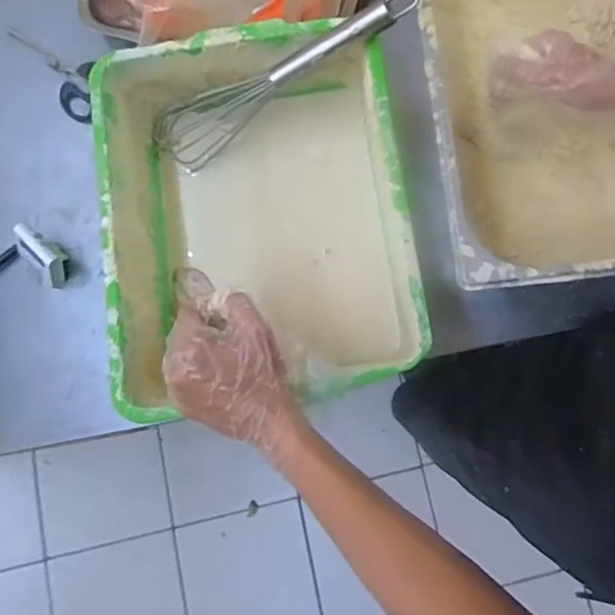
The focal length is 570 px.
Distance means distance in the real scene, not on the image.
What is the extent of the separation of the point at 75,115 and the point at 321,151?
11.48 inches

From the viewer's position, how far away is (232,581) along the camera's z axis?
4.406 feet

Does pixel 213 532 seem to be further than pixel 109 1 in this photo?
Yes

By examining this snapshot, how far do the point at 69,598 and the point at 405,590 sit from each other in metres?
1.225

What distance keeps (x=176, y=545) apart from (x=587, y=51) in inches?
50.25

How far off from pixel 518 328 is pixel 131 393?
0.376 meters

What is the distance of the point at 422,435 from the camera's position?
2.623ft

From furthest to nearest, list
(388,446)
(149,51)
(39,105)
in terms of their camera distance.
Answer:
1. (388,446)
2. (39,105)
3. (149,51)

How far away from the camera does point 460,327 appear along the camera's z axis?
1.927ft

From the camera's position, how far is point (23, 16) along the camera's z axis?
2.250ft

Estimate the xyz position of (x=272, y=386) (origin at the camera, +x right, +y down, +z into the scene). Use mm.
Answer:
(-24, 59, 453)

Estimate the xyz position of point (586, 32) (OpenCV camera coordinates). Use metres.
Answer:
(0.309, -0.305, 0.575)

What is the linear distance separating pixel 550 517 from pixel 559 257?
249 millimetres

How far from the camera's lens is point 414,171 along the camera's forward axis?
0.625m

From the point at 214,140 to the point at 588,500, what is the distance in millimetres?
490

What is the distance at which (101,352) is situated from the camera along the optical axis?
2.083 ft

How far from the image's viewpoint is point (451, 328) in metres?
0.587

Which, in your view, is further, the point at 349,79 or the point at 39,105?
the point at 39,105

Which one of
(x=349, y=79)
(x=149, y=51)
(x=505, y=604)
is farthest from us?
(x=349, y=79)

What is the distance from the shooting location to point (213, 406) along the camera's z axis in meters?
0.456

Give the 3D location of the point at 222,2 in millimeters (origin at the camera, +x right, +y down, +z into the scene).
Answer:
(-93, -340, 626)

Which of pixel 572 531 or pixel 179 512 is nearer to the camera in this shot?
pixel 572 531

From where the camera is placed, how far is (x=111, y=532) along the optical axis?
1368mm
